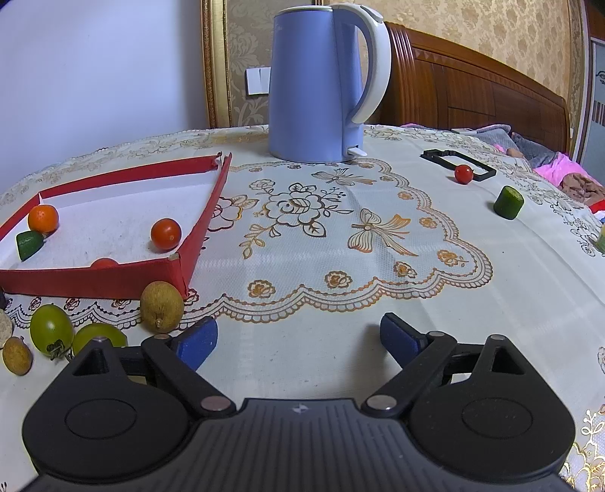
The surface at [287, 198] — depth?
About 284 mm
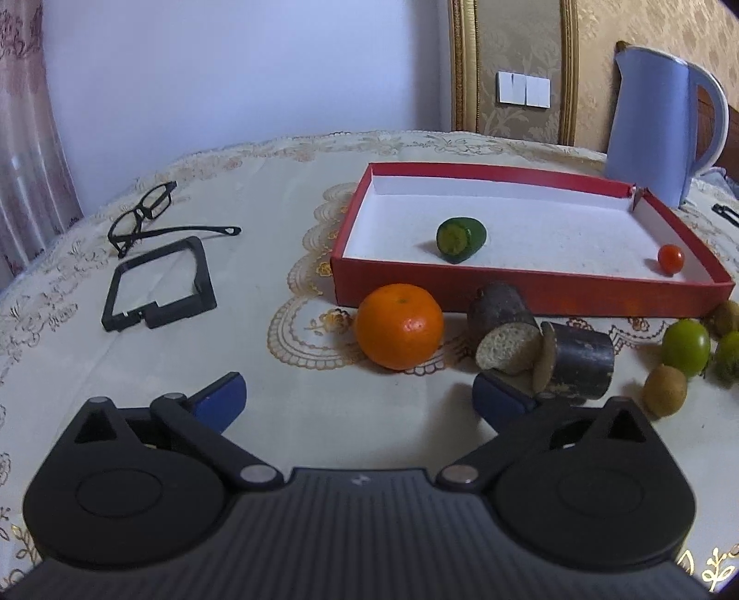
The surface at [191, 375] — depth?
About 165 mm
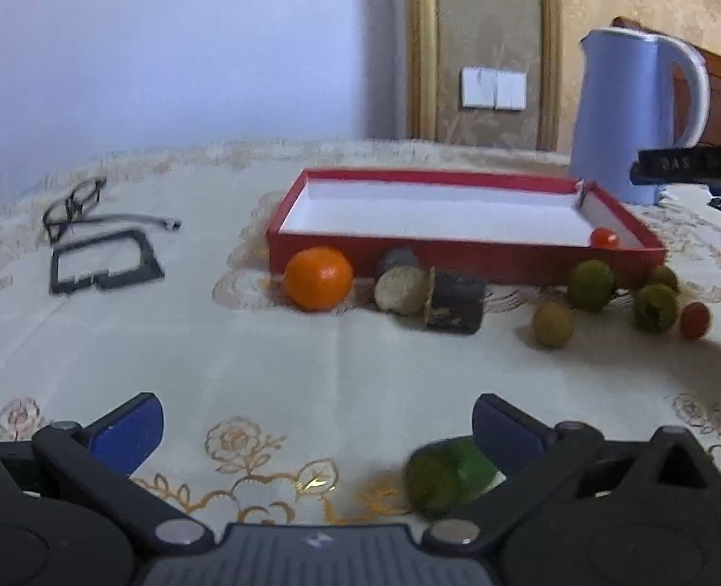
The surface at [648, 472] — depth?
About 71 mm
